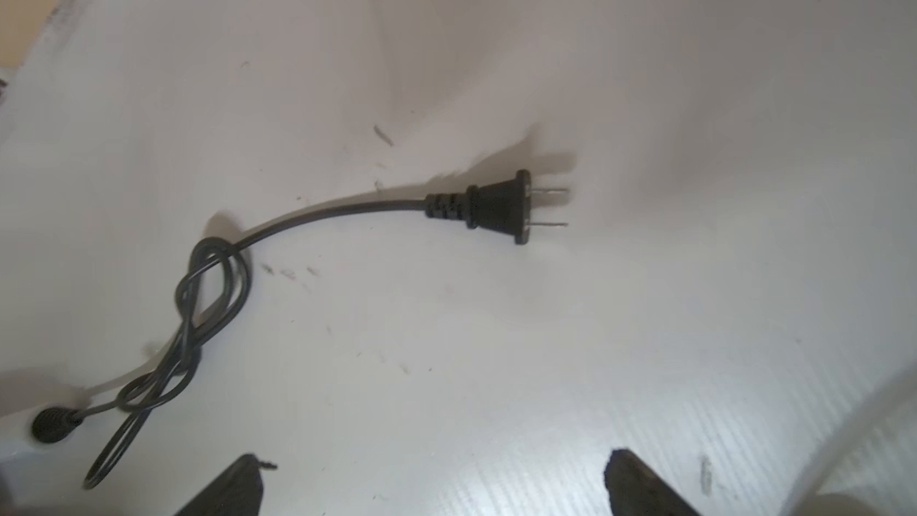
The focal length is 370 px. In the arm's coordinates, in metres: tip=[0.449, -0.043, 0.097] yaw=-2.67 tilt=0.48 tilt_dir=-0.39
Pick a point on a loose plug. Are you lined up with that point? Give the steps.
Loose plug: at (499, 207)
Spot straight below the gripper: (487, 364)
Gap right in the picture ≈ 0.006 m
Gap up in the picture ≈ 0.067 m
Picture right, in the arm's axes = (cos(yaw), sin(yaw)) = (cos(-2.67), sin(-2.67)) = (-0.891, -0.454)
Picture up, in the arm's axes = (-sin(yaw), cos(yaw)) = (0.454, -0.891)
Move = gap right × picture right + gap up × picture up = 0.006 × (-0.891, -0.454) + 0.067 × (0.454, -0.891) = (0.025, -0.062) m
Target = tip + move = (0.449, -0.043) + (0.025, -0.062) = (0.474, -0.105) m
Distance to move = √(0.025² + (-0.062)²) = 0.067 m
Lined up (within 0.02 m)? 0.067 ≥ 0.02, so no
